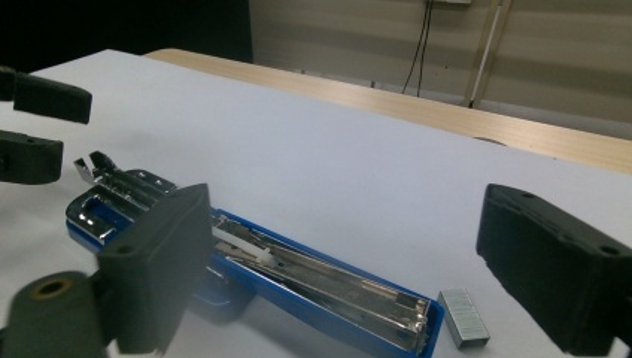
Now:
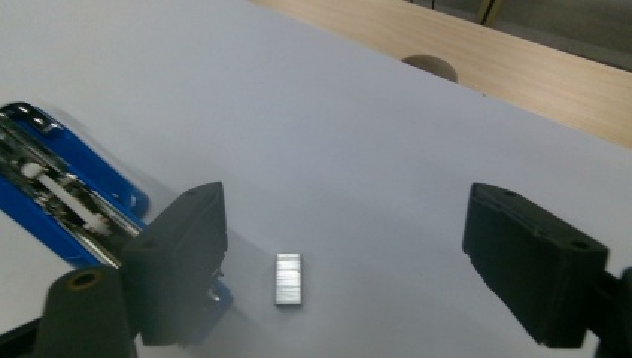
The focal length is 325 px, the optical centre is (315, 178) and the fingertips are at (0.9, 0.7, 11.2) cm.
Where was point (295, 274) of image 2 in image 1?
[469, 307]
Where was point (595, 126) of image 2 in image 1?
out of view
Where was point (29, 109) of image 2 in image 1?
[146, 174]
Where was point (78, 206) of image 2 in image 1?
[243, 243]
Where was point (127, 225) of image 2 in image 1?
[302, 256]
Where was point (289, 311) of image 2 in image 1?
[474, 351]
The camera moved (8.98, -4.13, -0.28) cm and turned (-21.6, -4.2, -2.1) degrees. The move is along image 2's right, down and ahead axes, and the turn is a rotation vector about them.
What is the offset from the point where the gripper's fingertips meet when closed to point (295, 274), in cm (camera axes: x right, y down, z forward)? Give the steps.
Match in image 1: (469, 307)
Lens distortion: small
With the camera's turn undone = (469, 307) rotated by (21.6, 4.2, 2.1) degrees = (484, 186)
Shift in x = 484 - 295 = 189 px
Pixels from centre = 484 - 315 = 169 px
Depth = (focal length * move right - pixels from centre * move ahead) / shift = (325 * 8.98 - 169 * (-0.28)) / 189 = (2918.5 - (-47.32)) / 189 = 2965.82 / 189 = 15.7 cm
Right of the camera = (x - centre x) * depth / focal length = (295 - 315) * 15.7 / 325 = -1.0 cm
Down from the camera = (y - centre y) * depth / focal length = (274 - 178) * 15.7 / 325 = 4.6 cm
Offset = (right, down, depth) - fingertips = (-1.0, 4.6, 15.7) - (0.9, 0.7, 11.2) = (-1.9, 3.9, 4.5) cm
Between the fingers? no
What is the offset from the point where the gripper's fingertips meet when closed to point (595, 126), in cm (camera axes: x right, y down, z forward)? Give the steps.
Match in image 1: out of view, so can't triangulate
Estimated depth ~ 22.3 cm
Right of the camera ~ 19.4 cm
Down from the camera ~ -3.6 cm
Offset = (right, down, depth) - fingertips = (19.4, -3.6, 22.3) - (0.9, 0.7, 11.2) = (18.5, -4.3, 11.1) cm
Between the fingers? no
